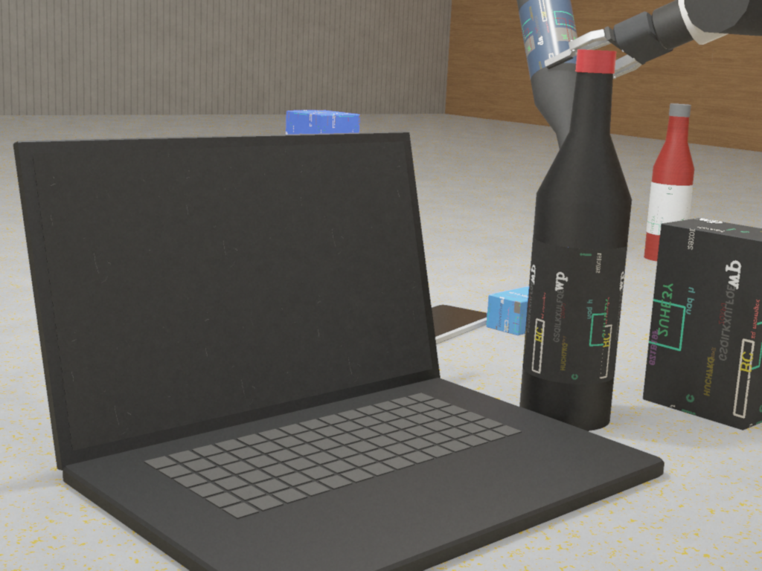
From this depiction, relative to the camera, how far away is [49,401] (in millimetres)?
730

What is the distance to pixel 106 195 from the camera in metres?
0.761

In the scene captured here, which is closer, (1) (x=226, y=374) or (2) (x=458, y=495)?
(2) (x=458, y=495)

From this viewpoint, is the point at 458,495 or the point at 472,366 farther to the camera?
the point at 472,366

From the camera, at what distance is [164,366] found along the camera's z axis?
0.782 meters

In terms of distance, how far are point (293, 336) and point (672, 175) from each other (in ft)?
2.959

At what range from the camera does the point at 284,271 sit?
858 mm

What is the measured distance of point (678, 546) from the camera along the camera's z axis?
26.83 inches

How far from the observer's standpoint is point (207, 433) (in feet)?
2.628

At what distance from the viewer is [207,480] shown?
71.6 centimetres

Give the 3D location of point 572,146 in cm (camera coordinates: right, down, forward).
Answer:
(15.0, -10.9, 85.1)

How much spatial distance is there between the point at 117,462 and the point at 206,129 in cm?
281.7

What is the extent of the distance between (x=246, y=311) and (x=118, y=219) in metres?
0.124

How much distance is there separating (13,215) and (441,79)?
3279 mm

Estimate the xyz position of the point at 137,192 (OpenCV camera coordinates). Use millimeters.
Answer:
(-174, -66, 777)

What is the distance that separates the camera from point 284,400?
85.0cm
